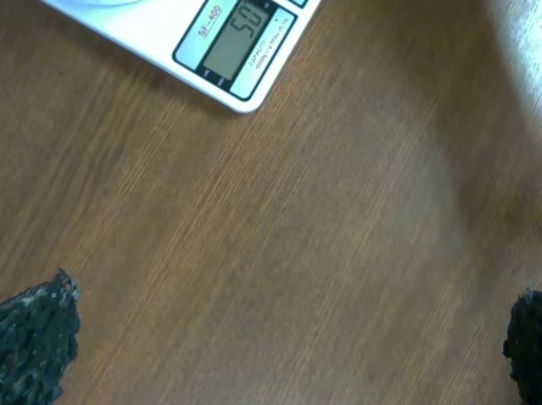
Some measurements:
<question>Is the scale near (216,29) to your left, gripper-wise?</question>
<answer>yes</answer>
<question>Does the TCP fall short of the scale near (216,29) after 310 mm along its heading?</question>
<answer>no</answer>
<question>wrist view, how much up or down to line the jaws with the scale near (216,29) (millimeters)?</question>
<answer>up 9</answer>
